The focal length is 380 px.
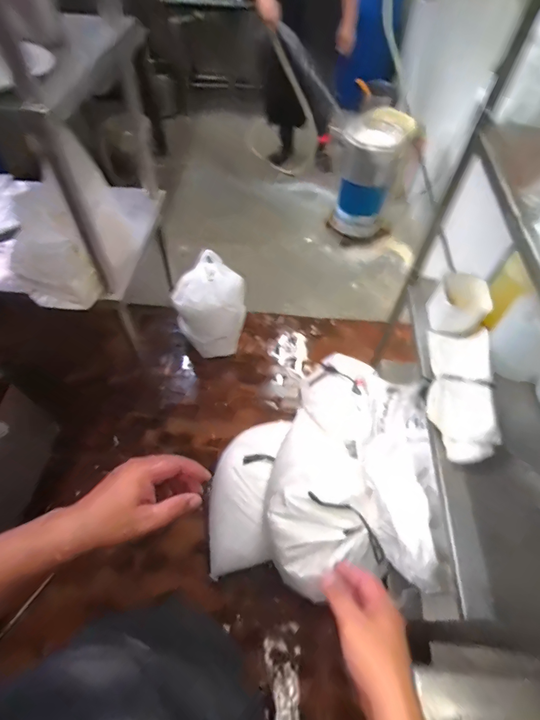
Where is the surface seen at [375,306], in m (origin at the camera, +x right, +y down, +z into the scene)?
(0.644, -0.327, 2.345)

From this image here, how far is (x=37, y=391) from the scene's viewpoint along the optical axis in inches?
50.87

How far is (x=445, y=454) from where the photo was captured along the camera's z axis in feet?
2.730

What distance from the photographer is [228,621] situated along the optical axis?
114.9 centimetres

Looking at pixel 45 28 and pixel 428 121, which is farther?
pixel 428 121

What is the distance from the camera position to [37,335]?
1.104 metres

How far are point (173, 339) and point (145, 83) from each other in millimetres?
1507

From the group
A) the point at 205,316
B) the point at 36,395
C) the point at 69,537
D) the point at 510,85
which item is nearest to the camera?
the point at 69,537

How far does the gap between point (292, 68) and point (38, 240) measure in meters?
1.633

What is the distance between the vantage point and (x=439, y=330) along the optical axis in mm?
1021

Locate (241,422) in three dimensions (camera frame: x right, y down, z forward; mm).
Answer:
(-121, 270, 1651)

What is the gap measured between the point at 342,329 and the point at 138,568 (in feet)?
4.199

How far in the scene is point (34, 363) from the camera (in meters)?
1.206

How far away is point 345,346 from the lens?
6.145 ft

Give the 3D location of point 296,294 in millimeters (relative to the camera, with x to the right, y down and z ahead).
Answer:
(176, -435, 2541)

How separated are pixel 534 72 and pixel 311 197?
129.8 cm

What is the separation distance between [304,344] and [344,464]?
2.797ft

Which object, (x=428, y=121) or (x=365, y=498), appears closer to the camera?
(x=365, y=498)

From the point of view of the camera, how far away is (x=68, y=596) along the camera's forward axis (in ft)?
3.654

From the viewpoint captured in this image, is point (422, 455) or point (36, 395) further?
point (36, 395)

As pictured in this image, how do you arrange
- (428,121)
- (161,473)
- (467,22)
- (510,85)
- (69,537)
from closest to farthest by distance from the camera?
(69,537) → (161,473) → (510,85) → (467,22) → (428,121)

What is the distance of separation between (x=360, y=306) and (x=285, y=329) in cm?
72.5

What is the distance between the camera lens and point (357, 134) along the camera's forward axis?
6.166 ft
